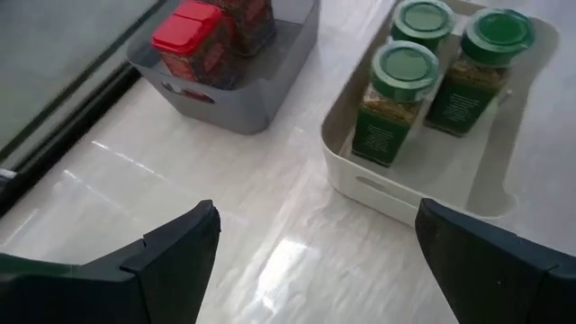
Forward distance along the tool axis, fingertips to the shallow white plastic tray at (355, 184)? Use a full sentence. Along the tool axis, the shallow white plastic tray at (355, 184) sits beyond the tool tip by 11.5cm.
Whether the shallow white plastic tray at (355, 184) is to the gripper's right. yes
